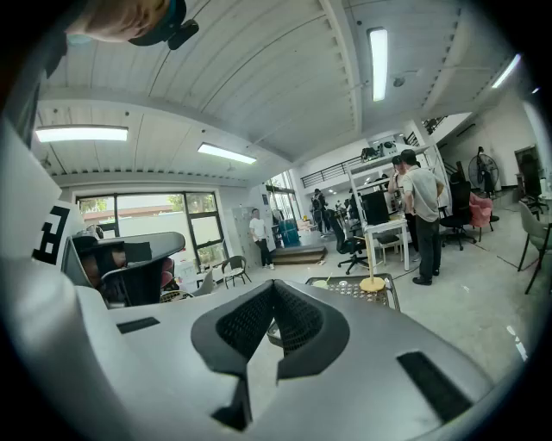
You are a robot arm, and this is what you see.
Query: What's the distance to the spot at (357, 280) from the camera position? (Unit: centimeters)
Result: 80.9 cm
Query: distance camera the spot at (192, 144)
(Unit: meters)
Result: 1.948 m
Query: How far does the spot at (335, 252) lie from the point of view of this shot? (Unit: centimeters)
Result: 313.8 cm
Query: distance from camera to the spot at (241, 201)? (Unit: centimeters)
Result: 444.1 cm
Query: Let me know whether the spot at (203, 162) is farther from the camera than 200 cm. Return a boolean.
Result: True
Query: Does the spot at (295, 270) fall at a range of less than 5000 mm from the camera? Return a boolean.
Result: True
